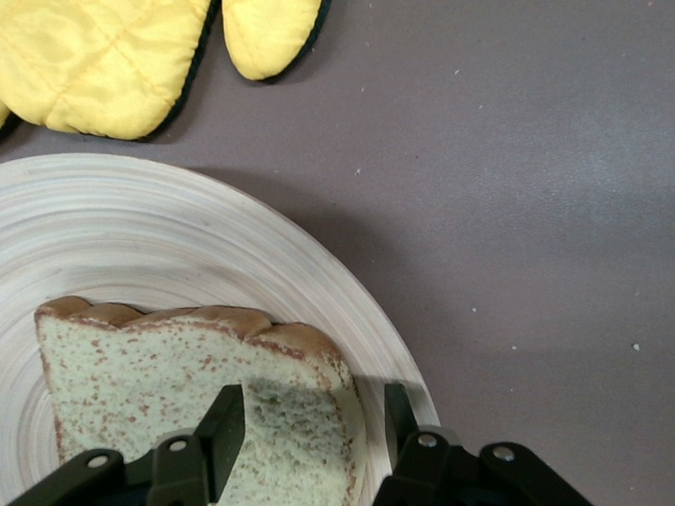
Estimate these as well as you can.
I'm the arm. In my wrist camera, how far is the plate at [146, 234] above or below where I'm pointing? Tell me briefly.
I'd say 6.7 cm up.

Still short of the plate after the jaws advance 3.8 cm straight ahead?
no

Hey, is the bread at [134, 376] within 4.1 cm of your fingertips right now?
no

